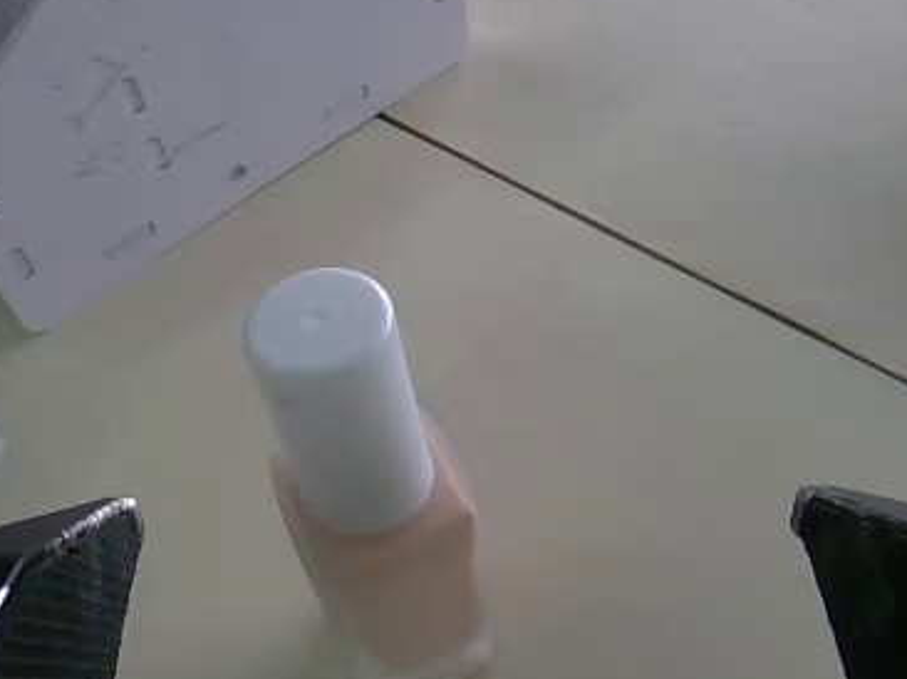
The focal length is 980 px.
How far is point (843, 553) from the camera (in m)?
0.094
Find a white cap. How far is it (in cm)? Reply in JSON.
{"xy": [325, 358], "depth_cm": 14.5}
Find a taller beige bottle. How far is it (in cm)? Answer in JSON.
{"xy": [370, 489], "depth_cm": 16.5}
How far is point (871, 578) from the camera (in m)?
0.088
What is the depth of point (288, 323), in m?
0.150
